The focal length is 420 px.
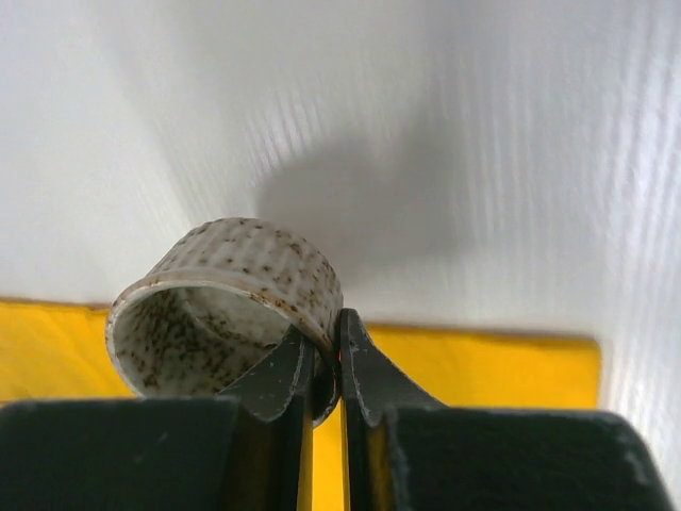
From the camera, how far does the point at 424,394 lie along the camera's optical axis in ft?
0.255

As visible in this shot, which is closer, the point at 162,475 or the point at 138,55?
the point at 162,475

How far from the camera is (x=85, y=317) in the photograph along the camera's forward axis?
26.9 centimetres

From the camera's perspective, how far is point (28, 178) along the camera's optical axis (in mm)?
216

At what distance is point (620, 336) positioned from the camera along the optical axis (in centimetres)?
14.3

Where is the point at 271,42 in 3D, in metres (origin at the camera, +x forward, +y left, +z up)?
(0.133, 0.022, 0.070)

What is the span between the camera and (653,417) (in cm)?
15.6

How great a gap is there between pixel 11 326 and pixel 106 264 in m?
0.161

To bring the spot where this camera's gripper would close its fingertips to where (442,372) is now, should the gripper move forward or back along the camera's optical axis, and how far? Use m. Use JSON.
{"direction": "forward", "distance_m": 0.032}

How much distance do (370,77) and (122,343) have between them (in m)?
0.111

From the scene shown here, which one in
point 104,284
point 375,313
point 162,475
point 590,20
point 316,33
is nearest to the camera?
point 162,475

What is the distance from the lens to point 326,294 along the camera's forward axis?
0.411 ft

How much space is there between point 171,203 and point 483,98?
137mm

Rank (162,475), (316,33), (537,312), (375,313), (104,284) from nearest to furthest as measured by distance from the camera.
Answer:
(162,475) < (316,33) < (537,312) < (375,313) < (104,284)

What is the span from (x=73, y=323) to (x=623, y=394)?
31.2 cm

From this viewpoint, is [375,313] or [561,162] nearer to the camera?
[561,162]

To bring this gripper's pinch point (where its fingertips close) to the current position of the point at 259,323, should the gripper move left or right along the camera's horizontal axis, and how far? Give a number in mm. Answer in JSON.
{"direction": "left", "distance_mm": 26}

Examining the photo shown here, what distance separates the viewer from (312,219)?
0.164 meters

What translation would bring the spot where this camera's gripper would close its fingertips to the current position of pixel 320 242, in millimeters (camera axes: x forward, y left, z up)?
(19, 4, 27)

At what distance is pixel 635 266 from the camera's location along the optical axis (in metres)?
0.129

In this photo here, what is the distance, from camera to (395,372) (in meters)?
0.091

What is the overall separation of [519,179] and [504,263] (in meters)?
0.031

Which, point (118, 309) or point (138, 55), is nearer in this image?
point (118, 309)

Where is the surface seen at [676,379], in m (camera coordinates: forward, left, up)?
(0.144, -0.118, -0.042)

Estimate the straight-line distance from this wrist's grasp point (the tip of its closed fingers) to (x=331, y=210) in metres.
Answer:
0.040

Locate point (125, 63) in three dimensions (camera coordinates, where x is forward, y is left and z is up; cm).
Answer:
(15.7, 8.2, 7.4)

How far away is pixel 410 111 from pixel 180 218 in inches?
4.59
